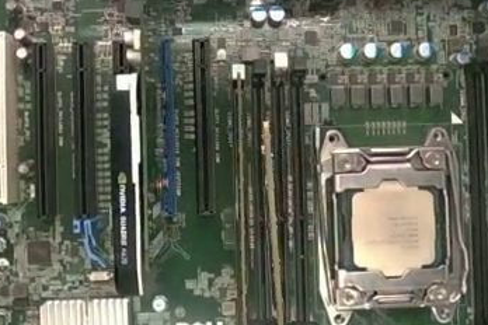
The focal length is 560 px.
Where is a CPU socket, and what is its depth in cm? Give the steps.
Pixel: (390, 226)
Edges: (389, 148), (395, 307)
Apparent size = sqrt((395 - 389)^2 + (307 - 148)^2) = 159 px
Physical size ≈ 8.3 cm
Distance = focal length * physical size / apparent size = 560 * 8.3 / 159 = 29.2 cm
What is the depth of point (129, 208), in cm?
21.9
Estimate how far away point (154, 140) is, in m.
0.268
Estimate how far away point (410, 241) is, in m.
0.285
